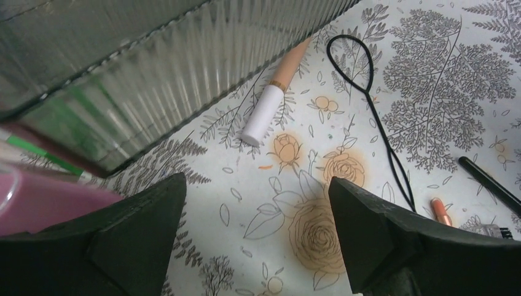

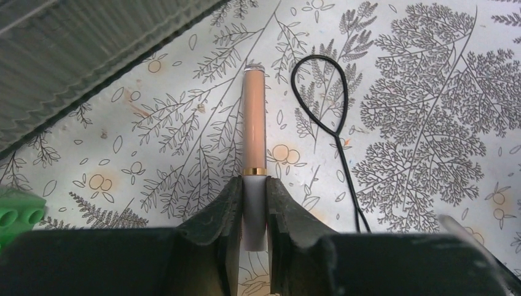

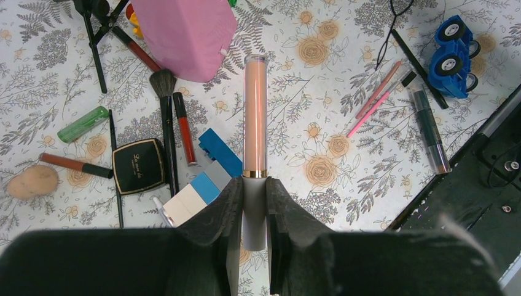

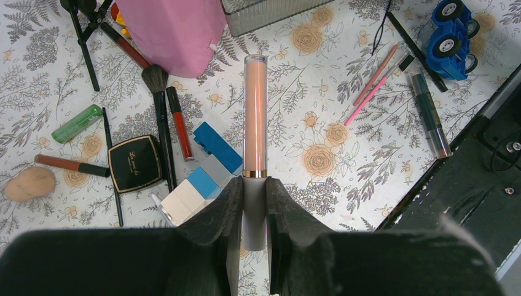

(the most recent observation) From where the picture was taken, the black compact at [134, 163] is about 13.2 inches away.
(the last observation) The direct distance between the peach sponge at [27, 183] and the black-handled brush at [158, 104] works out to 7.2 inches.
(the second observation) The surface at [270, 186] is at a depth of 4.9 inches.
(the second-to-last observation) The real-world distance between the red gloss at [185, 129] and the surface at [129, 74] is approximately 5.0 inches.
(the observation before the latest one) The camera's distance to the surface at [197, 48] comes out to 12.4 inches.
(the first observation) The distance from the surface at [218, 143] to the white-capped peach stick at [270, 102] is 1.7 inches.
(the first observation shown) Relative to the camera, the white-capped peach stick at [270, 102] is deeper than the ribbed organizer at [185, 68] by 3.4 inches.
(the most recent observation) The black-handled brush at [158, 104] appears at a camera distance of 13.9 inches.
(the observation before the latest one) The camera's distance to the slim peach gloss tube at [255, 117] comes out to 5.6 inches.
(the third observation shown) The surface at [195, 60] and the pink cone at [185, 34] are 1.6 inches apart.
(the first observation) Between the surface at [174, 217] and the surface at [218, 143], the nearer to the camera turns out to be the surface at [174, 217].
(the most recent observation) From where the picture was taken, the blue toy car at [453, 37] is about 12.0 inches away.
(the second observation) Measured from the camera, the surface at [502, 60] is 6.7 inches away.
